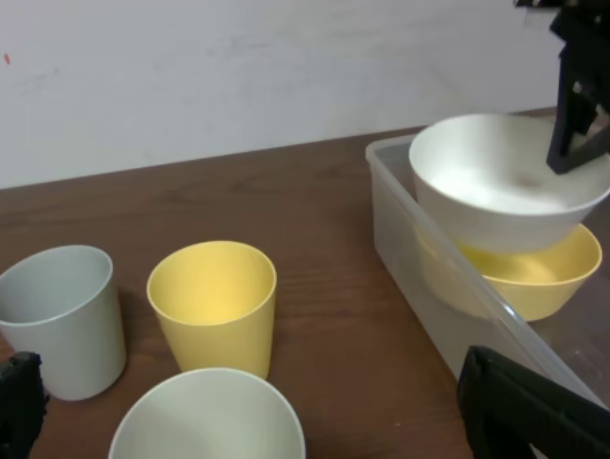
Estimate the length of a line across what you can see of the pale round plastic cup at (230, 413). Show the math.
Real size: about 7.2 cm
Opposite edges: (126, 413), (294, 413)
Apparent size = 294 - 126 = 168 px
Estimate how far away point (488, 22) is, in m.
0.55
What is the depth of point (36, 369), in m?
0.10
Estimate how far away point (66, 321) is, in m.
0.25
